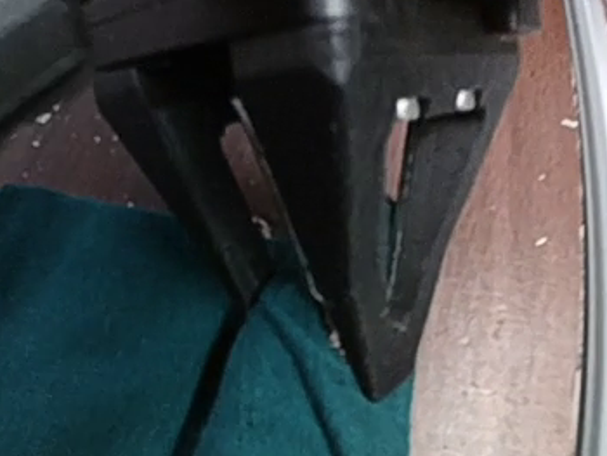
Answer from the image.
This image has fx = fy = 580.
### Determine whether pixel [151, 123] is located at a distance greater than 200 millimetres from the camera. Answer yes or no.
No

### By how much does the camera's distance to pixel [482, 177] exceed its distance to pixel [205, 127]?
70 millimetres

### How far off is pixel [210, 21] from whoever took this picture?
83 millimetres

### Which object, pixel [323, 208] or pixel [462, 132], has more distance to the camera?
Pixel [462, 132]

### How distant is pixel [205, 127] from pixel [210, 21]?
31 millimetres

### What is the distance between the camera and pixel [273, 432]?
99 millimetres

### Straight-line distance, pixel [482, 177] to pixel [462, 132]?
72 millimetres

